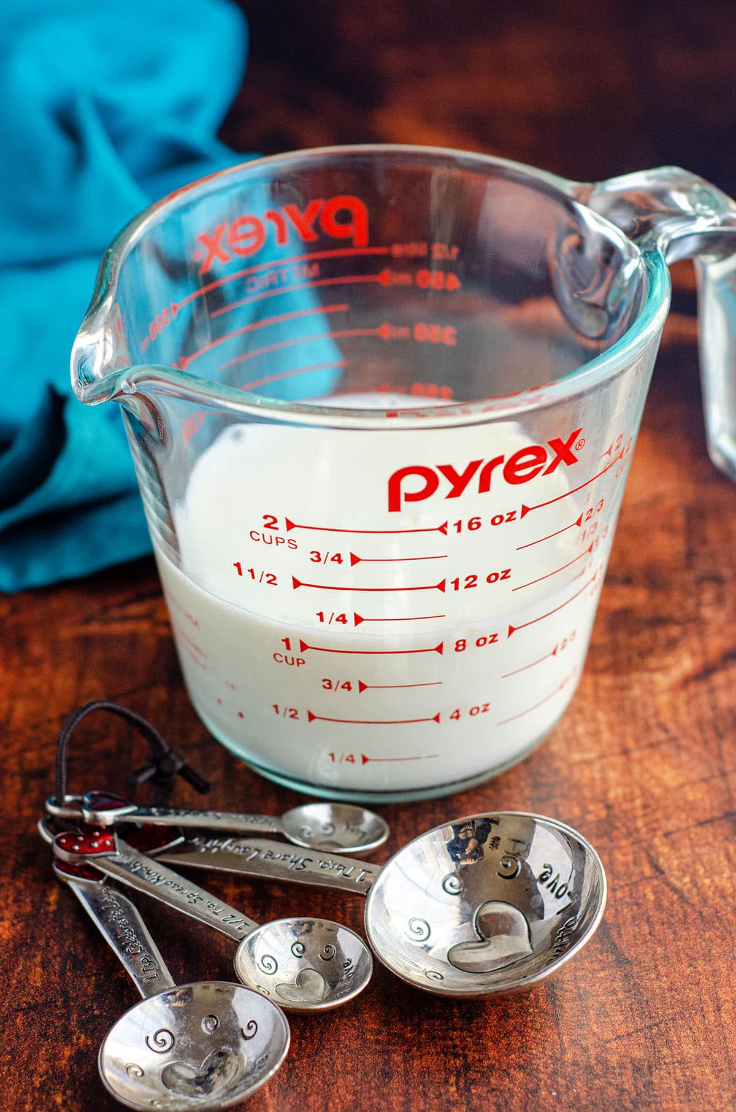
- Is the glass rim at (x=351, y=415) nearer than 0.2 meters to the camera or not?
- No.
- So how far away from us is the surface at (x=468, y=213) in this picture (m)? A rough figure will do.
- Depth: 0.47 meters.
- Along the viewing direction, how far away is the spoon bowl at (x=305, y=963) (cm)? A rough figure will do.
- 41 centimeters, roughly.
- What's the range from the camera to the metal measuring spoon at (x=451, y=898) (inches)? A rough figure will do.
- 16 inches from the camera.
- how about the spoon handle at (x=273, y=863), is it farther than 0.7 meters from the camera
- No.
